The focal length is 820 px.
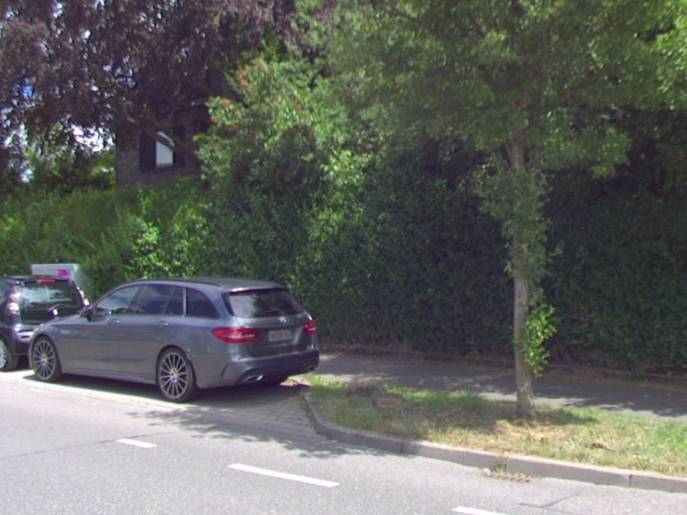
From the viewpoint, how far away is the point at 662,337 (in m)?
10.1

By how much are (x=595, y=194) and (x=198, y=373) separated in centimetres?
569

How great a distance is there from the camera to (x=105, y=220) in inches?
727

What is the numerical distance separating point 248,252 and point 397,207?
3.21m

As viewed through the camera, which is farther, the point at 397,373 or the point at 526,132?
the point at 397,373

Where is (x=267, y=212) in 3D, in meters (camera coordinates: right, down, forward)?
(-1.38, -0.81, 14.92)

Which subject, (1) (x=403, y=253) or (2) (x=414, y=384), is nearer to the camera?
(2) (x=414, y=384)

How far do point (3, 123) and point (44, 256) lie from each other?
585 cm

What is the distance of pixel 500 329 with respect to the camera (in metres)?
11.6

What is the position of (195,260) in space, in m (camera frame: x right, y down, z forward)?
(-2.88, 0.06, 15.90)

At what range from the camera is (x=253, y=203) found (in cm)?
1475

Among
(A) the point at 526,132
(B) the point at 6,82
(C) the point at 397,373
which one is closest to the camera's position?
(A) the point at 526,132

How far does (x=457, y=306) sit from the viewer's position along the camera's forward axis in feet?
39.6

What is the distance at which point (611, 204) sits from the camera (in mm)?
10767

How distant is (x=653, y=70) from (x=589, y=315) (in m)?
3.50

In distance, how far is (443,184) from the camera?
41.8ft

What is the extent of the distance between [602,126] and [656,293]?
2.33m

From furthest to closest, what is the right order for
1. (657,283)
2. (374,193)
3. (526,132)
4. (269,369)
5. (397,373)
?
(374,193) > (397,373) > (657,283) > (269,369) > (526,132)

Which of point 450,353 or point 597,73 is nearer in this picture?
point 597,73

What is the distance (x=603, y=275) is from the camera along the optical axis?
10558 mm

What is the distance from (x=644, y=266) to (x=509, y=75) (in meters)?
3.76

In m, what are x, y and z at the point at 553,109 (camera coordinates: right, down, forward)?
(1.95, -1.33, 7.53)

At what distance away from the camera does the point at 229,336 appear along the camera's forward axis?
9287 millimetres
